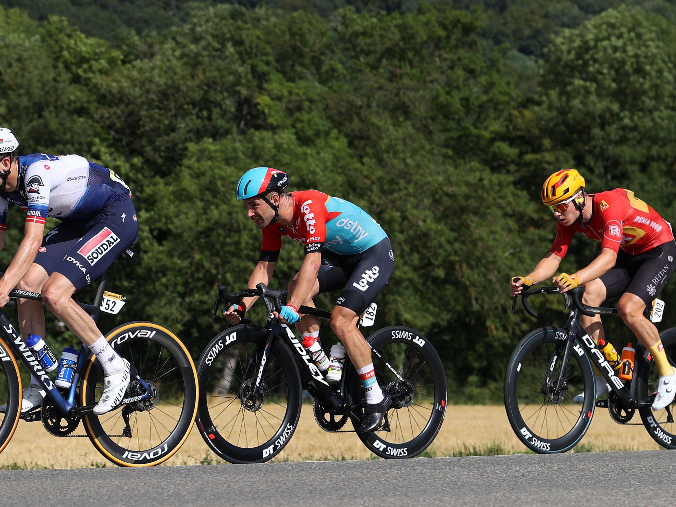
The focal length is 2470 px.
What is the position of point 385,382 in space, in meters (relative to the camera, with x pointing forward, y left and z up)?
(17.83, -0.34, -0.93)

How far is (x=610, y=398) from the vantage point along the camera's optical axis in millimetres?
19015

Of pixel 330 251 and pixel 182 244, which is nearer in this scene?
pixel 330 251

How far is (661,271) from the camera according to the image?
19211 millimetres

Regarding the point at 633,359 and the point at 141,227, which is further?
the point at 141,227

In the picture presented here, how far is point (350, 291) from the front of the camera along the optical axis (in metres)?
17.1

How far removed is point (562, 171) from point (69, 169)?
409 centimetres

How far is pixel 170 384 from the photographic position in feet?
53.4

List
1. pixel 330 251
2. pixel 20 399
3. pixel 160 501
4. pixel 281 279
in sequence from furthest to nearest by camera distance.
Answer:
1. pixel 281 279
2. pixel 330 251
3. pixel 20 399
4. pixel 160 501

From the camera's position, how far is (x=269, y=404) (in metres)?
16.7

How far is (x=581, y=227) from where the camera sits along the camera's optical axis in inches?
754

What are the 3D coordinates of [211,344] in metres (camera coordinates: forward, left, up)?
(16.25, 0.83, -0.60)

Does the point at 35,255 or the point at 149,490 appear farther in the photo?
the point at 35,255

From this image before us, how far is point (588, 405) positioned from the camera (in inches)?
724

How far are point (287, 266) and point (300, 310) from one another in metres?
58.5

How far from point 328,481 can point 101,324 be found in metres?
40.5

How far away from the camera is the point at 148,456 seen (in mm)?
16000

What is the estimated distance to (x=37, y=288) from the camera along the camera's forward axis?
15.5 metres

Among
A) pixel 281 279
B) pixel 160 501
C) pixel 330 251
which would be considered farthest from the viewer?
pixel 281 279

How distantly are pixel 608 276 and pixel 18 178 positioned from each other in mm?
5740

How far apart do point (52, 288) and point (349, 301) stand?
2.53m

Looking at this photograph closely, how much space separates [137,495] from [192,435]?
2873 cm

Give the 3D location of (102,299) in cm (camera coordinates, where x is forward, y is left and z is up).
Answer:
(1620, 154, -30)
